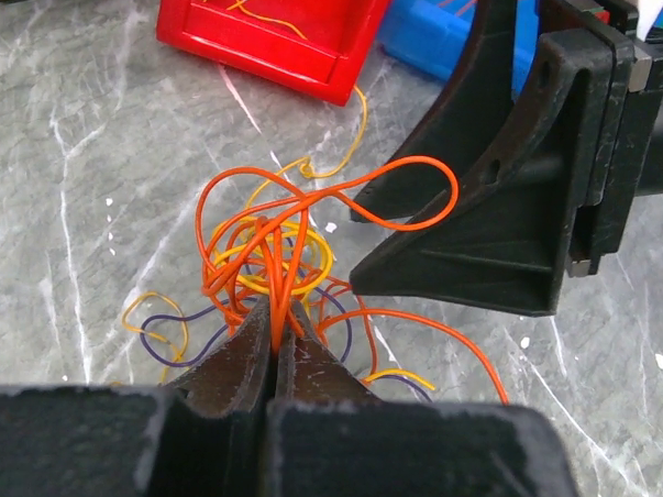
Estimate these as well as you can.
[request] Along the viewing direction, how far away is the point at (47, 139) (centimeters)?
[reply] 25.6 centimeters.
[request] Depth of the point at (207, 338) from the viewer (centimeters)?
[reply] 24.6 centimeters.
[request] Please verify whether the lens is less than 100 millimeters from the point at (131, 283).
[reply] No.
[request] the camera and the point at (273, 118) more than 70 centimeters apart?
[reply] No.
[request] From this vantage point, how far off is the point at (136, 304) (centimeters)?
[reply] 24.1 centimeters.
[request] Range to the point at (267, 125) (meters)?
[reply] 0.303 meters.
